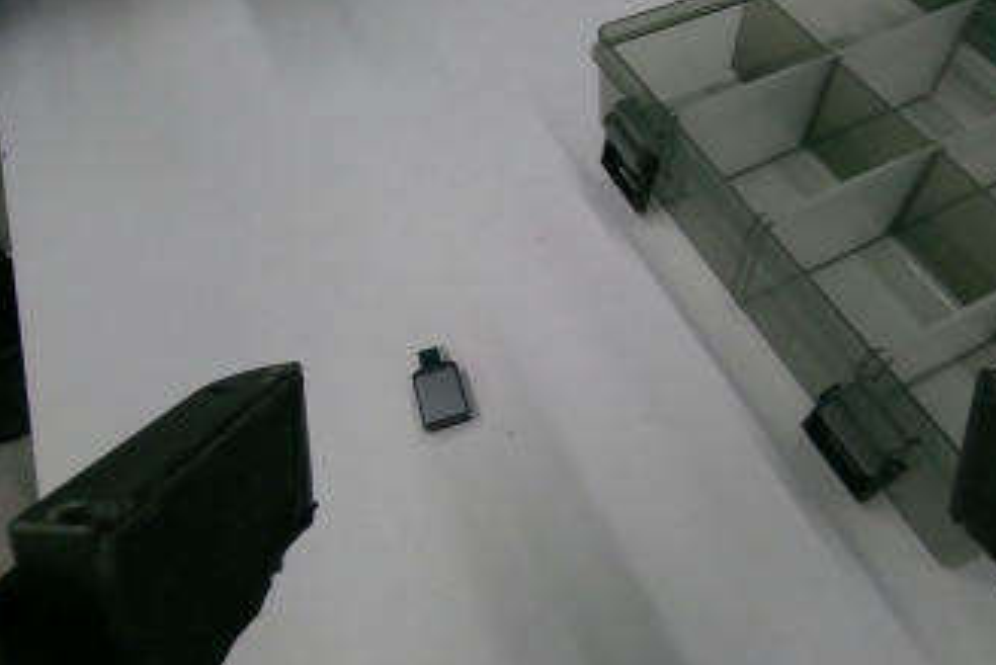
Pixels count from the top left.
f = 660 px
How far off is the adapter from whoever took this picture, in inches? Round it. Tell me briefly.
Relative to the camera, the adapter sits at a depth of 8 in.
